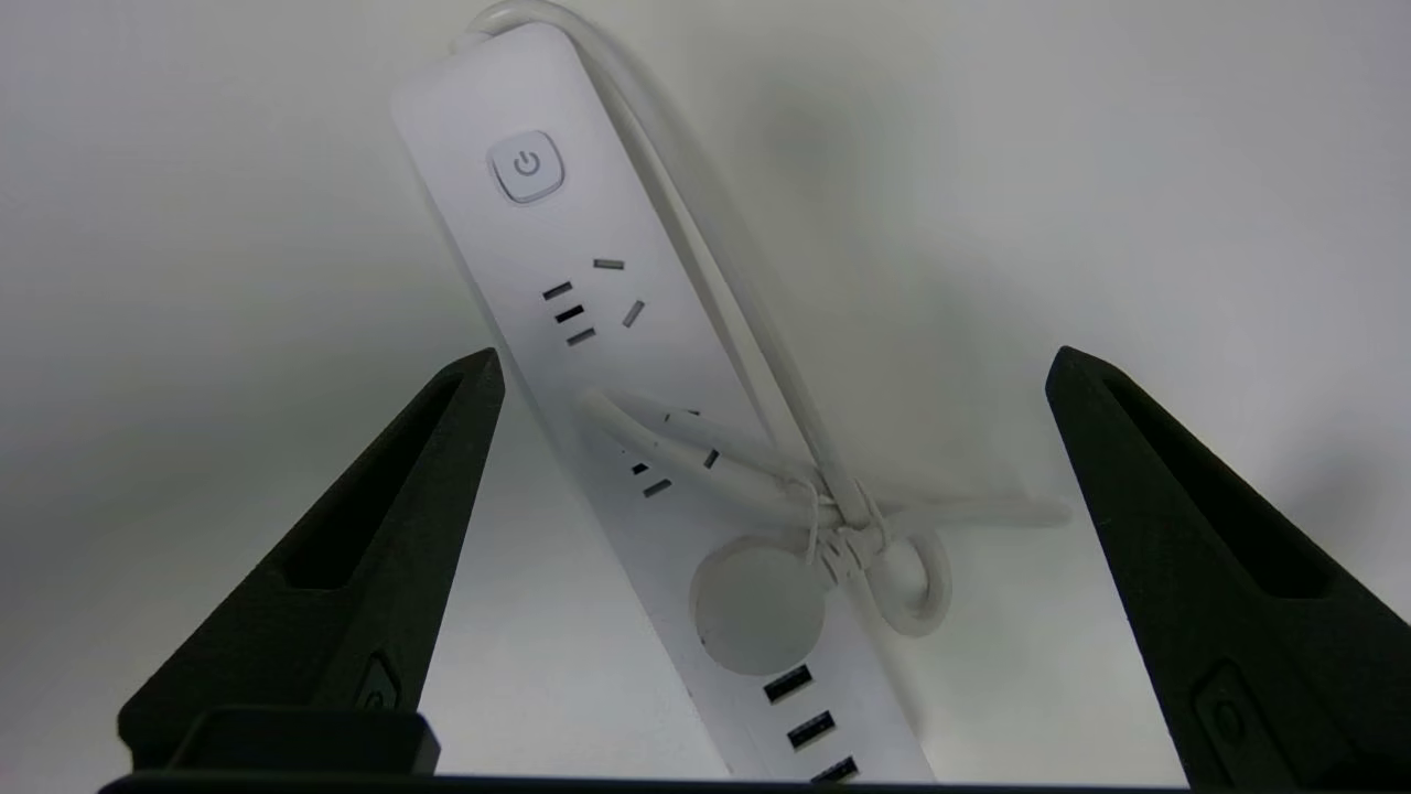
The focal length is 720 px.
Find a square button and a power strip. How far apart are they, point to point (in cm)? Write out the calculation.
Square button: pixel (526, 161), depth ≈ 17.8 cm
Power strip: pixel (570, 260), depth ≈ 18.2 cm
Difference across the image ≈ 2.6 cm
Depth difference = 18.2 - 17.8 = 0.4 cm
Straight-line distance = √(difference across the image² + depth difference²) = √(2.6² + 0.4²) = 2.6 cm
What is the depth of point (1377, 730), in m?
0.061
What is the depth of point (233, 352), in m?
0.196
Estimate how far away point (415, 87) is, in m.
0.175
